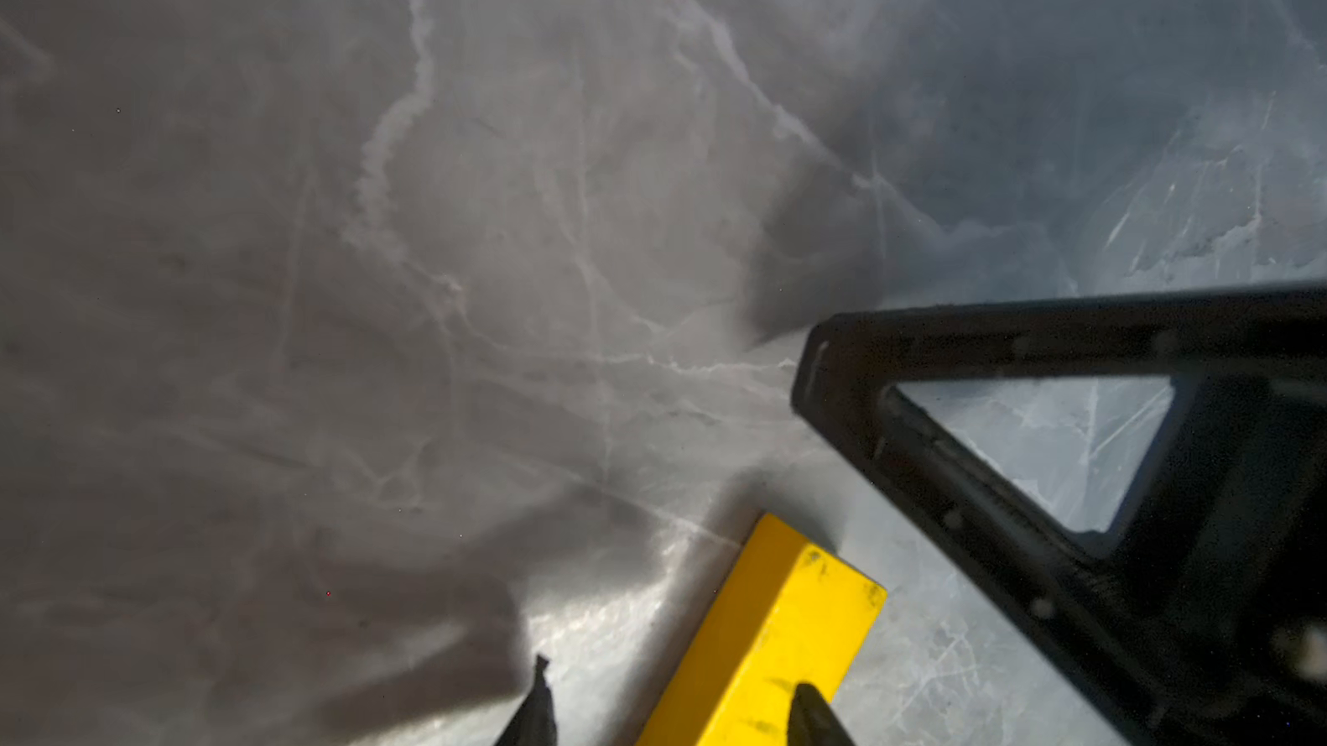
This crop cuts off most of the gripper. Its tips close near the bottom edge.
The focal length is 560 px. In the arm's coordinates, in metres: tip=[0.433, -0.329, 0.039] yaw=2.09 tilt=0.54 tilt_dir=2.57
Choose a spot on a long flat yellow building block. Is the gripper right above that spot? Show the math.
Long flat yellow building block: at (798, 600)
Where the gripper would land: (633, 648)
Gap right in the picture: about 0.028 m
Gap up in the picture: about 0.011 m
Picture right, in the arm's axes = (cos(yaw), sin(yaw)) = (cos(2.09), sin(2.09)) = (-0.496, 0.868)
Picture up, in the arm's axes = (-sin(yaw), cos(yaw)) = (-0.868, -0.496)
Move = gap right * picture right + gap up * picture up = 0.028 * (-0.496, 0.868) + 0.011 * (-0.868, -0.496) = (-0.023, 0.019) m
Goal = tip + move = (0.433, -0.329) + (-0.023, 0.019) = (0.410, -0.310) m
Length of the move = sqrt((-0.023)^2 + 0.019^2) = 0.030 m
Lined up (within 0.02 m)? 0.030 >= 0.02, so no
